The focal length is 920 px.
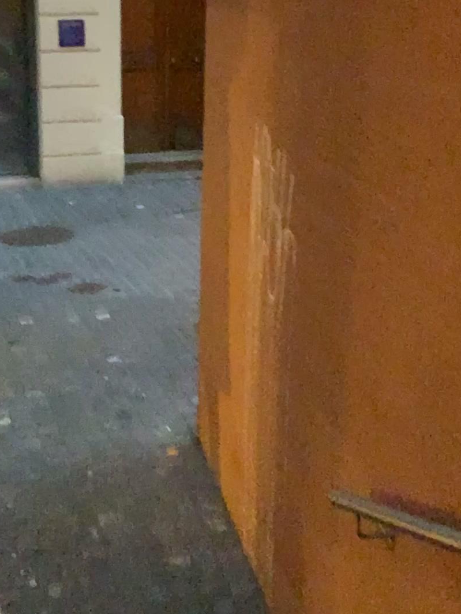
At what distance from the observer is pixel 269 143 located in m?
2.95

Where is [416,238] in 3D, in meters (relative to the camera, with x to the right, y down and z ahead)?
(0.39, -0.15, 1.97)

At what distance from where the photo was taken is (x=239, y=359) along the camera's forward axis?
3539 mm

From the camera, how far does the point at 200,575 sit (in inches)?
139

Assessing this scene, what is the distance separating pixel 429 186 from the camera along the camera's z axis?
1.90 meters

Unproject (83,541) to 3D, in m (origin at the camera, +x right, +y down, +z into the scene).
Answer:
(-0.58, 0.91, 3.69)

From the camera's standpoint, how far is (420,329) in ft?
6.50

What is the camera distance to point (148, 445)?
174 inches

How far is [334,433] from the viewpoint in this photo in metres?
2.54

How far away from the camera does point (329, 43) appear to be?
2.37 metres

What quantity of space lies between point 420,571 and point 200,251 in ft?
7.20

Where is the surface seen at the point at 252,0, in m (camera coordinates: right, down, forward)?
(0.08, -1.05, 3.10)

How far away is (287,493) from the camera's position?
305 cm
